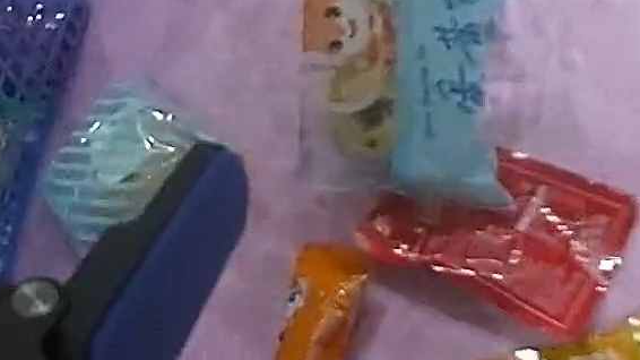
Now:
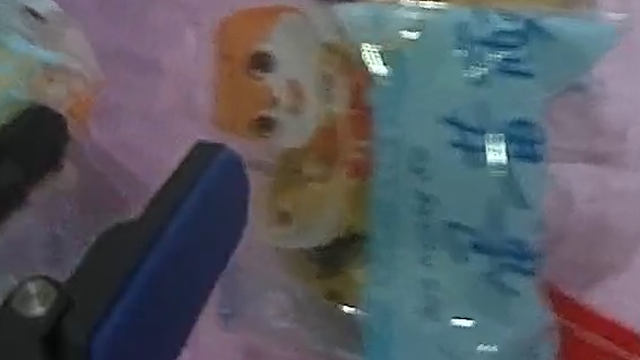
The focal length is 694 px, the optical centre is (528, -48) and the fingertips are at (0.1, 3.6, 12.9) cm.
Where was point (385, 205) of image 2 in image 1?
[403, 80]
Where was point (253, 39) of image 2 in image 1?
[327, 0]
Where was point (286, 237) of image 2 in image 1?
[346, 106]
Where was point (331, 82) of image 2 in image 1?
[373, 18]
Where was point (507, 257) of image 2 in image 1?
[468, 93]
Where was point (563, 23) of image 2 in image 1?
out of view
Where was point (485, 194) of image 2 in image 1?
[457, 60]
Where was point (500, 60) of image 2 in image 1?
out of view
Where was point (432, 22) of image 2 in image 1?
out of view
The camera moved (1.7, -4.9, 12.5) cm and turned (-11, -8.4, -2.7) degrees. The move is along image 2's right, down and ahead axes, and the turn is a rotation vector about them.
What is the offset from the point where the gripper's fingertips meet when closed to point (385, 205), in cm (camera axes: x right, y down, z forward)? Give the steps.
Match in image 1: (403, 80)
Lens distortion: large, but it mostly cancels out here
Without the rotation = (403, 80) rotated by (11, 8.4, 2.7) degrees = (505, -59)
Disparity in y = -59 - 205 = -264 px
Pixels from centre = -59 - (-48) = -11 px
Depth = (focal length * move down - pixels from centre * move ahead) / disparity = (694 * (-4.9) - (-11) * 12.5) / (-264) = (-3400.6 - (-137.5)) / (-264) = -3263.1 / (-264) = 12.4 cm
Right of the camera ~ -2.7 cm
Down from the camera ~ 4.8 cm
Offset = (right, down, depth) - fingertips = (-2.7, 4.8, 12.4) - (0.1, 3.6, 12.9) = (-2.8, 1.2, -0.5) cm
Is that point where the fingertips would close? maybe
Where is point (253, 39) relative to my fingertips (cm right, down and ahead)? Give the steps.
Match in image 1: (327, 0)
Lens distortion: large, but it mostly cancels out here
Without the rotation = (327, 0) rotated by (11, 8.4, 2.7) degrees = (434, -140)
Disparity in x = 434 - 253 = 181 px
Pixels from centre = 434 - 528 = -94 px
Depth = (focal length * move right - pixels from centre * move ahead) / disparity = (694 * 1.7 - (-94) * 12.5) / 181 = (1179.8 - (-1175)) / 181 = 2354.8 / 181 = 13.0 cm
Right of the camera ~ -5.5 cm
Down from the camera ~ 1.7 cm
Offset = (right, down, depth) - fingertips = (-5.5, 1.7, 13.0) - (0.1, 3.6, 12.9) = (-5.6, -1.9, 0.1) cm
Is that point where the fingertips would close? no
